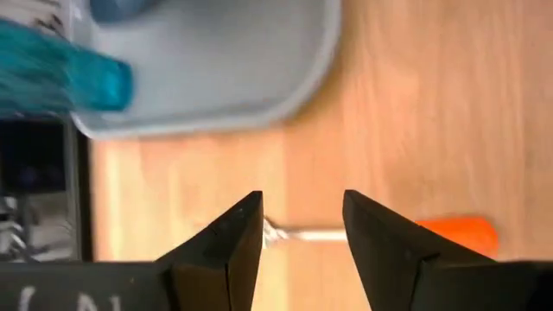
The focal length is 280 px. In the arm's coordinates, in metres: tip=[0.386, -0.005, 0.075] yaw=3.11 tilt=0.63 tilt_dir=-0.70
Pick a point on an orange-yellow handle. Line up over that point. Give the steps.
Orange-yellow handle: at (469, 230)
Going straight down, the gripper lands at: (361, 189)
Error right in the image: about 0.060 m
Error up in the image: about -0.020 m
Image right, in the arm's axes = (cos(yaw), sin(yaw)) = (cos(3.11), sin(3.11)) = (-1.000, 0.032)
Image up, in the arm's axes = (-sin(yaw), cos(yaw)) = (-0.032, -1.000)
Move = error right * image right + error up * image up = 0.060 * (-1.000, 0.032) + (-0.020) * (-0.032, -1.000) = (-0.059, 0.022) m
Goal = tip + move = (0.386, -0.005) + (-0.059, 0.022) = (0.327, 0.017) m
Distance to move = sqrt((-0.059)^2 + 0.022^2) = 0.063 m
Lined up before moving (within 0.02 m)? 0.063 >= 0.02, so no
